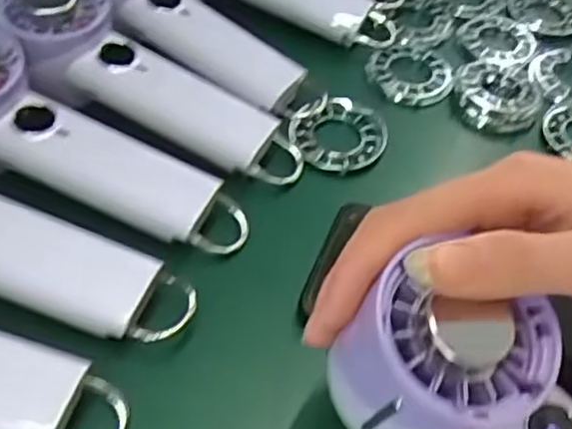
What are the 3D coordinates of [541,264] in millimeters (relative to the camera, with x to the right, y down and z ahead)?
(77, 15, 196)

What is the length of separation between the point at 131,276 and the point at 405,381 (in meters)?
0.161

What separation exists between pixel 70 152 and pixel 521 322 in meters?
0.237

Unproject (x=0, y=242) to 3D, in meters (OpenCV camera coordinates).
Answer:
(-0.130, 0.013, 0.315)

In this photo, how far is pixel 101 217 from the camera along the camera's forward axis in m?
0.342

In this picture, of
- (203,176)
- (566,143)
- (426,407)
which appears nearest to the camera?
(426,407)

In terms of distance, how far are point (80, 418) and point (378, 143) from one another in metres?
0.229

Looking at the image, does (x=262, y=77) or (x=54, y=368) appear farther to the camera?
(x=262, y=77)

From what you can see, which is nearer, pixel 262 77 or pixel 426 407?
pixel 426 407

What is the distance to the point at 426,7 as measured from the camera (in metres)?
0.500

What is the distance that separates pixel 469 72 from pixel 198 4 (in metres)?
0.187

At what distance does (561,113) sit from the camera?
436 millimetres

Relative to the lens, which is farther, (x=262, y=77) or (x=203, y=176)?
(x=262, y=77)

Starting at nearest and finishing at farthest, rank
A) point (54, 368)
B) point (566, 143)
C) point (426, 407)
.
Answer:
point (426, 407) → point (54, 368) → point (566, 143)

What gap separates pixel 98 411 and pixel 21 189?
4.59 inches

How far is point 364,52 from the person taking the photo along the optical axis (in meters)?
0.457

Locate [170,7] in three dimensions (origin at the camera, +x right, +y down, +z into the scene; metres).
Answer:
(-0.071, -0.128, 0.413)

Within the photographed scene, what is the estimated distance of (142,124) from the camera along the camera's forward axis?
38.3 centimetres

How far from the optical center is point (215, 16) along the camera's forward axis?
1.366ft

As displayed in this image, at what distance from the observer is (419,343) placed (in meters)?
0.211

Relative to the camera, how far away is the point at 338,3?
1.530 ft

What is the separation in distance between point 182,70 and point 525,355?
260mm

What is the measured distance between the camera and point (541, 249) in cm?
19.6
